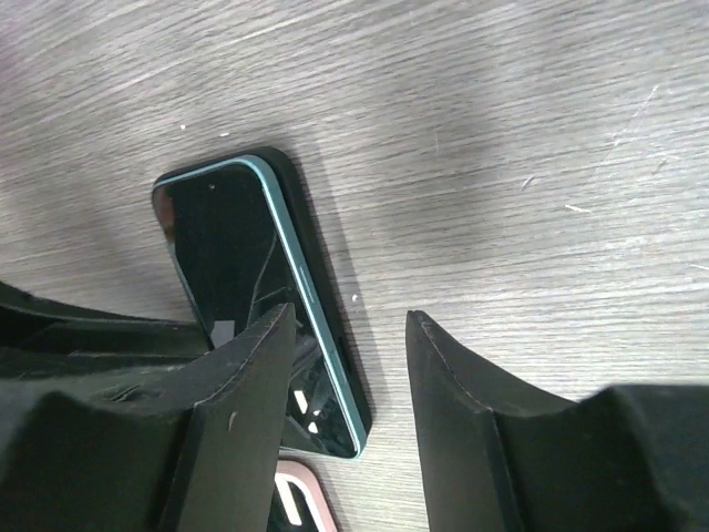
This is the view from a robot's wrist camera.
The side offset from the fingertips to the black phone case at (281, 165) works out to 28 mm to the left.
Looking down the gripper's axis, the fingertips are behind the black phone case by 62 mm.
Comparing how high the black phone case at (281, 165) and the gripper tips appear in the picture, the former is higher.
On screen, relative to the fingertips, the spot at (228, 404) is lower.
